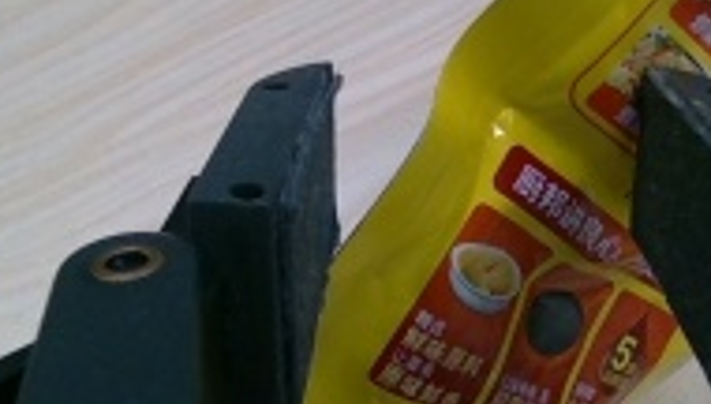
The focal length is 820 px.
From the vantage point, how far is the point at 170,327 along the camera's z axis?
2.68 inches

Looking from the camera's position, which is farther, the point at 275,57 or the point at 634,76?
the point at 275,57

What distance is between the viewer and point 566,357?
12.3cm

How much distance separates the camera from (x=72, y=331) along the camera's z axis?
0.068 meters

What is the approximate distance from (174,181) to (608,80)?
0.173m

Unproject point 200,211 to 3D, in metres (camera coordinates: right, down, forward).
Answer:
(-0.015, 0.001, 0.080)

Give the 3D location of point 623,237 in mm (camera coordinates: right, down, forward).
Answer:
(40, 5, 117)

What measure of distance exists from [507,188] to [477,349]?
0.94 inches

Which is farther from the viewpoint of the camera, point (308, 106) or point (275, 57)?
point (275, 57)

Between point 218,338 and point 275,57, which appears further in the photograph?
point 275,57

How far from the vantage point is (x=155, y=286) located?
73 mm

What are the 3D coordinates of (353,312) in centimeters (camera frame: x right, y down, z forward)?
(0.0, 1.4, 10.9)

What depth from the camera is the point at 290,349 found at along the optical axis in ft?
0.283

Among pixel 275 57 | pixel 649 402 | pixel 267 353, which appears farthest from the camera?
pixel 275 57

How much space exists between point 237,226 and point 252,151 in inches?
0.49

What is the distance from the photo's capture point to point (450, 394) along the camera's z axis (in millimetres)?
116

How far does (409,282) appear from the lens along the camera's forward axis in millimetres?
107

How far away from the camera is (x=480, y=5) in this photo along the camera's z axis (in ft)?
1.065

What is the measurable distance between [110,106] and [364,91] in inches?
3.30

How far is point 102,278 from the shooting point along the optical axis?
74 mm

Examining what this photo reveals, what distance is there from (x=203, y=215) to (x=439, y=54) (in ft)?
0.762

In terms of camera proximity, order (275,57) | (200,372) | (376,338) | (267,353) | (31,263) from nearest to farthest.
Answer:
(200,372) < (267,353) < (376,338) < (31,263) < (275,57)

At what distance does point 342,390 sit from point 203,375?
49mm
